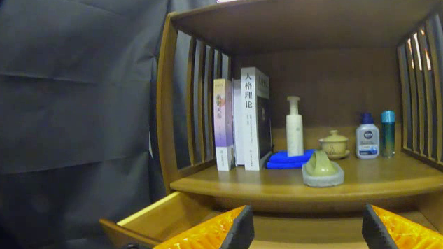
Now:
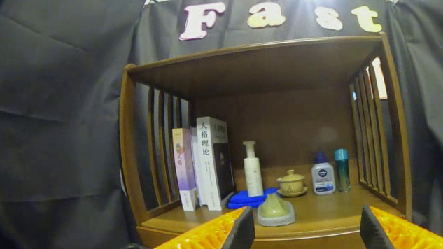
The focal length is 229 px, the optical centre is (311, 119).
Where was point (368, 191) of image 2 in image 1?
[413, 158]
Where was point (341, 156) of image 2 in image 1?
[388, 118]
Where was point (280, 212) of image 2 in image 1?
[330, 170]
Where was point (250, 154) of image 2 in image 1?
[293, 111]
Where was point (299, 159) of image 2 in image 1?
[344, 119]
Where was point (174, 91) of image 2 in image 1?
[216, 45]
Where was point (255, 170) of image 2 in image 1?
[298, 128]
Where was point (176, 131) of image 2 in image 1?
[217, 81]
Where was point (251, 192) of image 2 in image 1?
[291, 152]
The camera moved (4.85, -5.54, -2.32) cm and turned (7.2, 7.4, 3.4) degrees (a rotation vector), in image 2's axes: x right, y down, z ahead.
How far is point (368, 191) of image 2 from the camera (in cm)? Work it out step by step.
Same point in image 1: (413, 158)
Lens distortion: too large to triangulate
Estimated depth ≈ 60.8 cm
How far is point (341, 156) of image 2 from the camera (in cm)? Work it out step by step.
Same point in image 1: (388, 118)
Lens distortion: too large to triangulate
Estimated depth ≈ 63.7 cm
